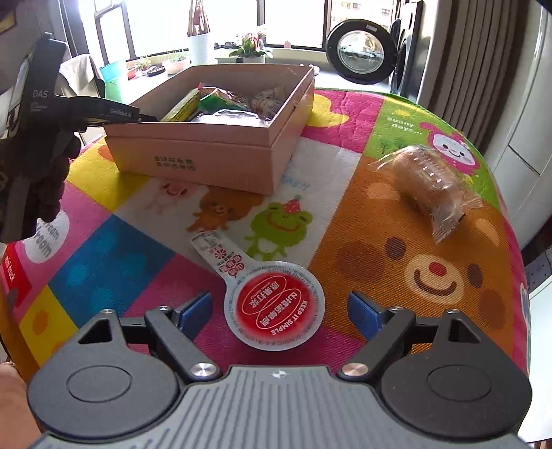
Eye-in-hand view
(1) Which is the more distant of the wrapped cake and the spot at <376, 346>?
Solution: wrapped cake
